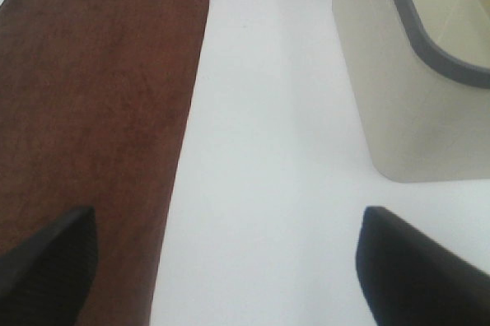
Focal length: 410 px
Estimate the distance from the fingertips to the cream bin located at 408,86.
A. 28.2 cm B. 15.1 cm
A. 28.2 cm
